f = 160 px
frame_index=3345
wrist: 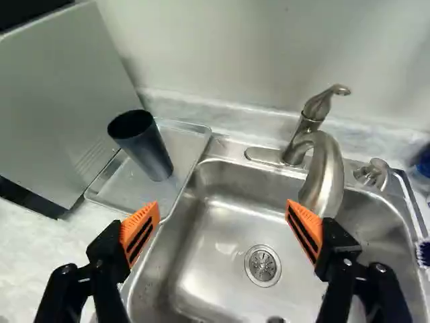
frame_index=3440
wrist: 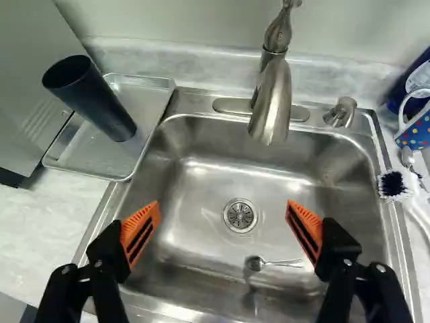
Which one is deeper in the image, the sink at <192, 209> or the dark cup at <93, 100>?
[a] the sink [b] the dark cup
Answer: [a] the sink
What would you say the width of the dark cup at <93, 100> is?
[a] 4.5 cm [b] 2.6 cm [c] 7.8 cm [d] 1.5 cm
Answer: [c] 7.8 cm
